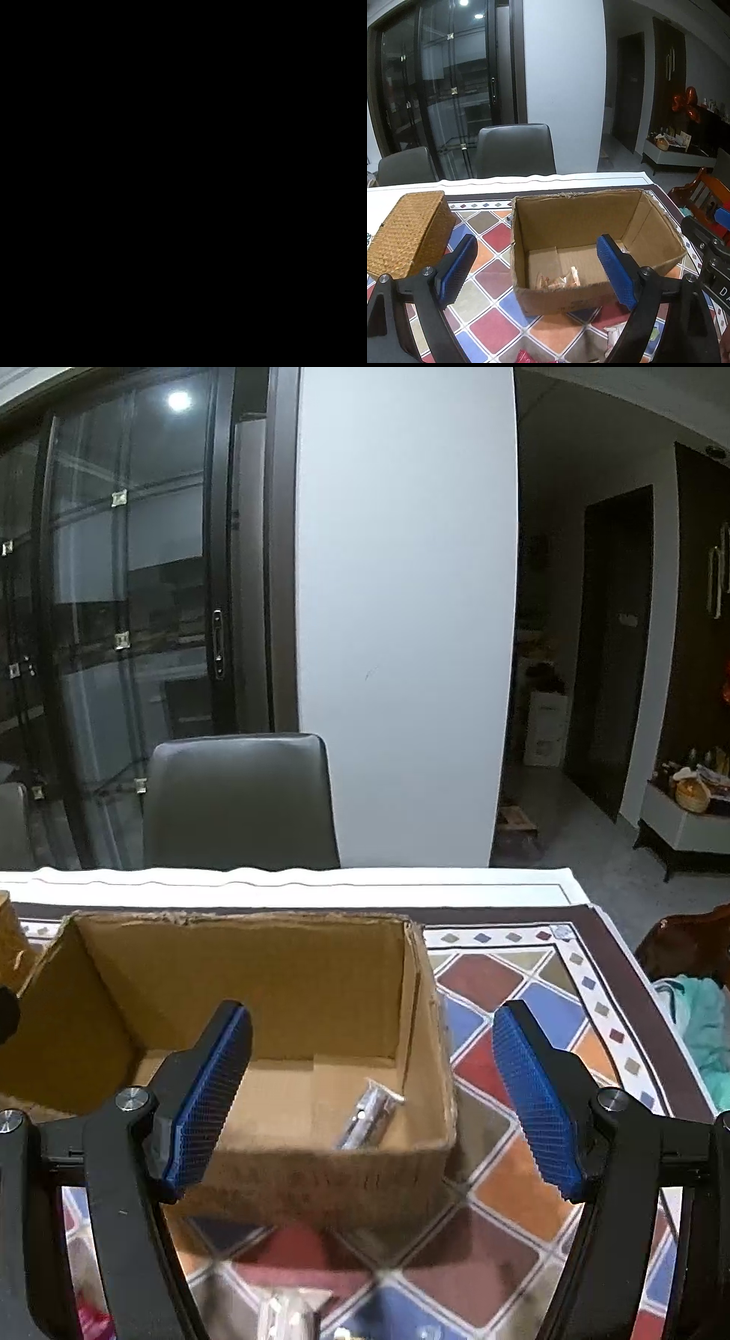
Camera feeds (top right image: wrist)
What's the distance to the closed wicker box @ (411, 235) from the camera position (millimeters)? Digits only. 245
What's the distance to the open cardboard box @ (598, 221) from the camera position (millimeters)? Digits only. 305
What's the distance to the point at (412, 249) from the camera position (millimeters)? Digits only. 218
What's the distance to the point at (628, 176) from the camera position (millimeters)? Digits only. 616
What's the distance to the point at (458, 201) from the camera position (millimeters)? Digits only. 480
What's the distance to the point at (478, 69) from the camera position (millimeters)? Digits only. 1033
